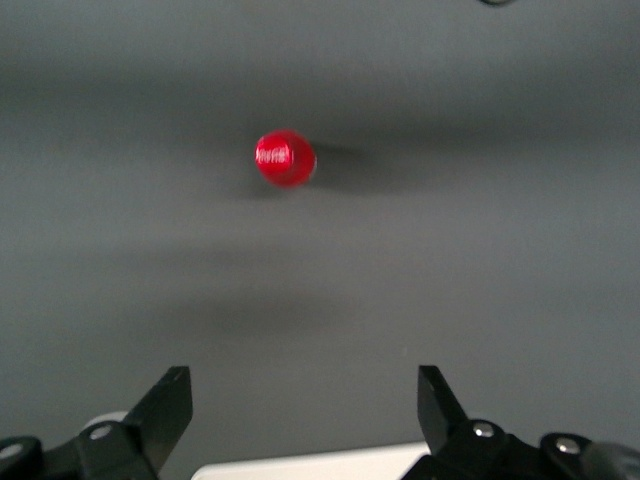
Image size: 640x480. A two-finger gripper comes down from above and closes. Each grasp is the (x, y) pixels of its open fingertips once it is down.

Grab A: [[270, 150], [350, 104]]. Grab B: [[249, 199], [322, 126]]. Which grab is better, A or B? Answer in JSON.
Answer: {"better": "B", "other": "finger_hits_object"}

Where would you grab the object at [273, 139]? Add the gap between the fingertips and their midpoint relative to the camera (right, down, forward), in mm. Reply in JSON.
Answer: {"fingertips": [[266, 194], [298, 125]], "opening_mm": 62, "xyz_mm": [-35, -66, 318]}

